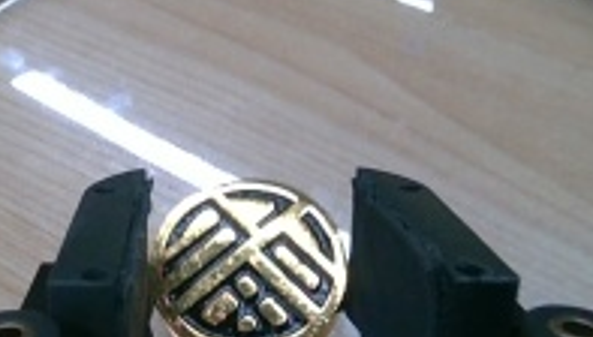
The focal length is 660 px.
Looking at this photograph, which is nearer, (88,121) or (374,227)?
(374,227)

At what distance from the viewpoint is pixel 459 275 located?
2.88 inches

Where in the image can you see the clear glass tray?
[16,52]

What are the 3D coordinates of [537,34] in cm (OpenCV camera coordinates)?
(6.0, -3.4, 17.7)

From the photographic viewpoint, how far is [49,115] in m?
0.160

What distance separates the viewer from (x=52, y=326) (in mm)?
66

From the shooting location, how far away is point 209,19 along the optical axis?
179 millimetres

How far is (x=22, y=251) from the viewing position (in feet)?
0.458

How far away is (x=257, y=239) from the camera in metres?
0.093

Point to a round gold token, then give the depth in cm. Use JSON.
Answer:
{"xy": [251, 266], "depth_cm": 9.2}

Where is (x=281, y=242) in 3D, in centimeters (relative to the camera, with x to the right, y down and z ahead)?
(-0.2, 1.0, 9.3)

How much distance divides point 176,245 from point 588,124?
0.363 feet

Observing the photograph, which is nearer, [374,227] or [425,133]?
[374,227]

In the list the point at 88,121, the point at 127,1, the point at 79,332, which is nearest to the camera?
the point at 79,332

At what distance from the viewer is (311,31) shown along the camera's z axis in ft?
0.581

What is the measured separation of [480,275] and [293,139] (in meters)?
0.088

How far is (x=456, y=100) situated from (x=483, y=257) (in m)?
0.094

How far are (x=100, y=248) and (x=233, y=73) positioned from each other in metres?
0.099

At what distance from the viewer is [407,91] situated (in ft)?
0.546
